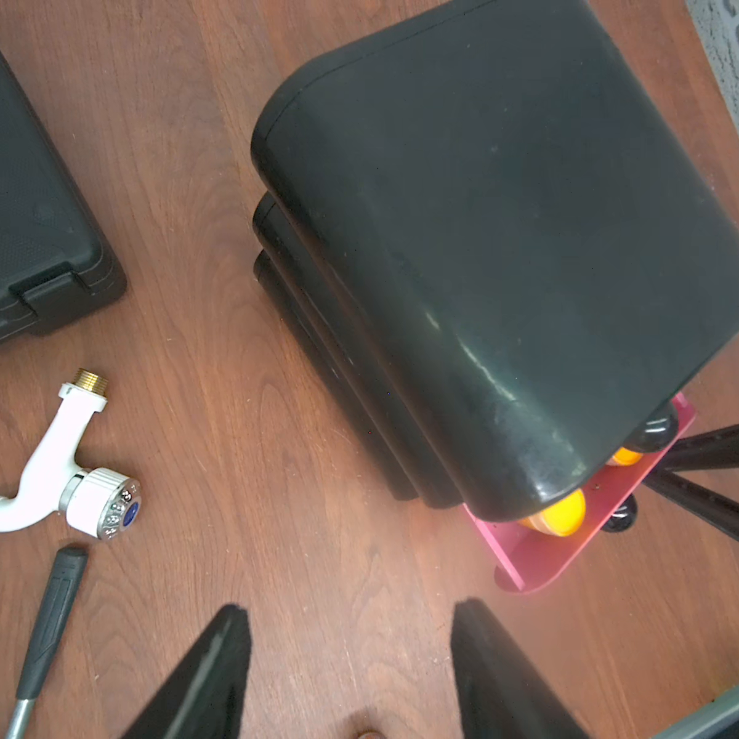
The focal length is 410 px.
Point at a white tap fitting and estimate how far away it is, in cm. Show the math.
Pixel: (95, 496)
Opposite edges: (35, 450), (135, 516)
Apparent span = sqrt((135 - 35)^2 + (516 - 450)^2) = 120 px
Physical span ≈ 7.4 cm
Distance = focal length * physical span / apparent span = 410 * 7.4 / 120 = 25.3 cm
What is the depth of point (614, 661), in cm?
35.1
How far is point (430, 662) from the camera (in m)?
0.316
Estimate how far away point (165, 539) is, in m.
0.290
